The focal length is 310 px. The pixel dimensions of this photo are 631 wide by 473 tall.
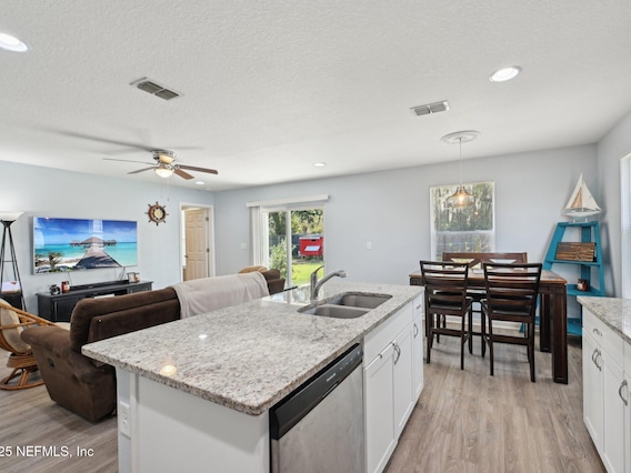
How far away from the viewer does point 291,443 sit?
913 mm

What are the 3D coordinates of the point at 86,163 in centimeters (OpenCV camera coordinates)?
(-309, -98, 429)

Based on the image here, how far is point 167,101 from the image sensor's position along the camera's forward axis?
243 cm

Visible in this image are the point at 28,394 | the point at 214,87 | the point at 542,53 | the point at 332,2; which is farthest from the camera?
the point at 28,394

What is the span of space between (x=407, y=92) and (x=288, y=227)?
13.7ft

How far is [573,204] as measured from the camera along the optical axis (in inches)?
137

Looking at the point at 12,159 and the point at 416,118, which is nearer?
the point at 416,118

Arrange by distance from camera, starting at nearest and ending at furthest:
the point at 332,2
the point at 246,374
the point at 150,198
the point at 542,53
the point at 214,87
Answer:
the point at 246,374
the point at 332,2
the point at 542,53
the point at 214,87
the point at 150,198

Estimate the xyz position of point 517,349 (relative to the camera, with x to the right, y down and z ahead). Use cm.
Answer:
(225, 126, 336)

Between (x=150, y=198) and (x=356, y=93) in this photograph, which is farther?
(x=150, y=198)

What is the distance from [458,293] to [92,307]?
298 cm

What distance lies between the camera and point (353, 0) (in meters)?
1.40

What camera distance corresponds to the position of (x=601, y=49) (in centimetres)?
173

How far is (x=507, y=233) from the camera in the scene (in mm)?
4116

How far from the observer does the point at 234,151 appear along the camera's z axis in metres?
3.82

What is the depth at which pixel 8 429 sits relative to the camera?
87.5 inches

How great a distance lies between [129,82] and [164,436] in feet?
7.09

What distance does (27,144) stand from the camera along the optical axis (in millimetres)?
3447

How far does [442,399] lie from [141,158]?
169 inches

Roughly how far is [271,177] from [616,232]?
464cm

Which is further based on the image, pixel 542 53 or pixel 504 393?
pixel 504 393

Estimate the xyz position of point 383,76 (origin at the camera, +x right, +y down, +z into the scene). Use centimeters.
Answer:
(46, -108, 205)

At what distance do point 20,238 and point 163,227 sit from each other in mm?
1993
